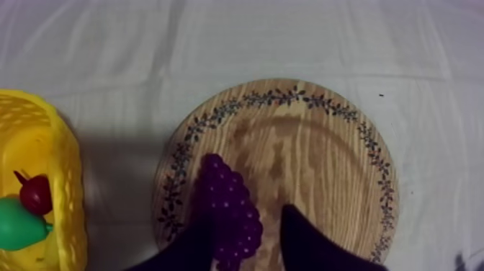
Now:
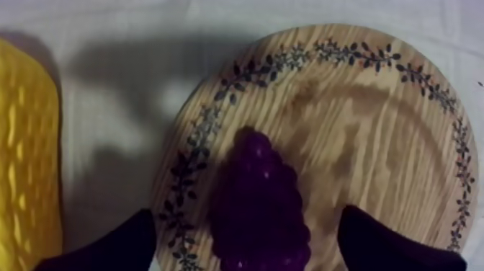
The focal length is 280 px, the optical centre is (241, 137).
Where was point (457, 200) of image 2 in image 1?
[378, 181]
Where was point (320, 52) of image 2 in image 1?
[248, 100]
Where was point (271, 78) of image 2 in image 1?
[218, 122]
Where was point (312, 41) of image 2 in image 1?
[241, 94]
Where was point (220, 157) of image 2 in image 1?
[193, 175]
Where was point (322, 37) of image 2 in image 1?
[247, 91]
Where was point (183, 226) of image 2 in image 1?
[175, 225]
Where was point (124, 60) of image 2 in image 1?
[124, 122]
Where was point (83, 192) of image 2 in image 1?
[102, 215]
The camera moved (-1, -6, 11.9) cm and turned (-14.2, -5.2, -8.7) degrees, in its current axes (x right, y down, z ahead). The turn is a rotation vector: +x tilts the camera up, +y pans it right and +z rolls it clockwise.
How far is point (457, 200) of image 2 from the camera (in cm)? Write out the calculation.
Same point in image 1: (378, 181)
Lens distortion: too large to triangulate
Depth ~ 22.9 cm
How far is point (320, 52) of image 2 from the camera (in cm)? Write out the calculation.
Same point in image 1: (248, 100)
Lens distortion: too large to triangulate
Depth ~ 21.8 cm
